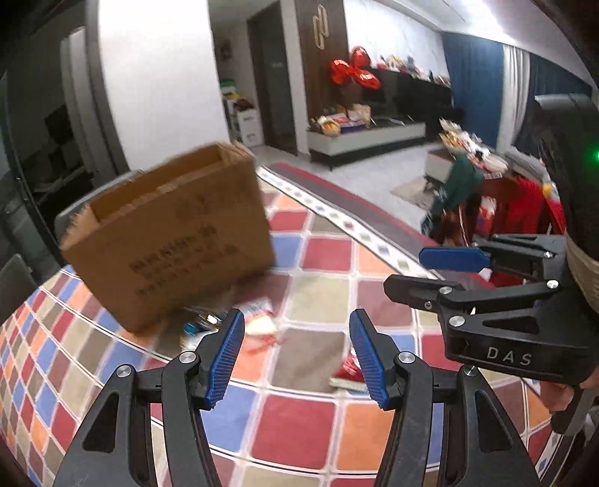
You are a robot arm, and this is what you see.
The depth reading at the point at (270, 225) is 38.3 centimeters.
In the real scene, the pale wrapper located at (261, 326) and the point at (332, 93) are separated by 261.2 centimeters, point to point.
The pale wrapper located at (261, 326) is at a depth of 23.5 centimeters.
